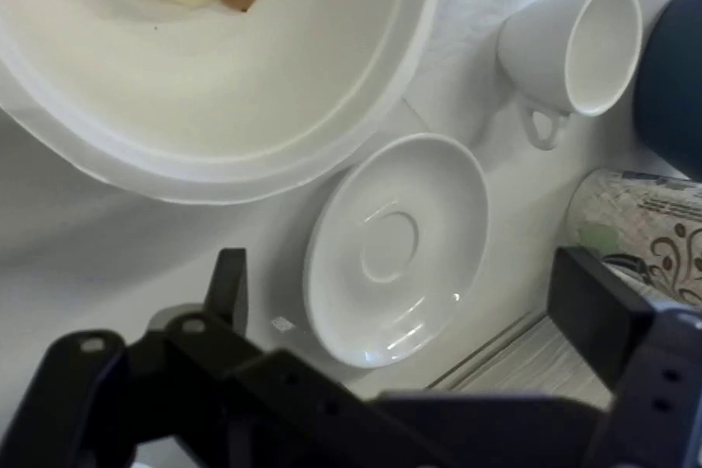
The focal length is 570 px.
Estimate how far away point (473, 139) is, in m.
0.312
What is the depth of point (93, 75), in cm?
17.8
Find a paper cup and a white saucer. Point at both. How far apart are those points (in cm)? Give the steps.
Paper cup: at (692, 234), depth ~ 32.3 cm
White saucer: at (400, 237), depth ~ 29.5 cm
Gap across the image ~ 17.1 cm
Depth gap = 32.3 - 29.5 = 2.8 cm
Distance = sqrt(gap across the image**2 + depth gap**2) = sqrt(17.1**2 + 2.8**2) = 17.3 cm
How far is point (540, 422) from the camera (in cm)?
8.9
